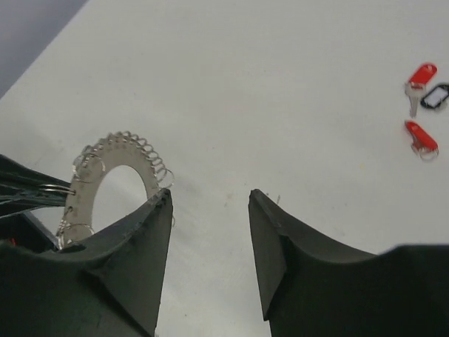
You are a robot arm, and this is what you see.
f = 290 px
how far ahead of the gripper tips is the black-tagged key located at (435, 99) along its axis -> 23.1 centimeters
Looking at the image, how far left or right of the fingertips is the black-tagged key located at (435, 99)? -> right: 30.3 centimeters
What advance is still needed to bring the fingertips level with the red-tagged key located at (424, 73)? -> 27.5 centimeters
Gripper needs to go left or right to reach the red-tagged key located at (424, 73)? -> right
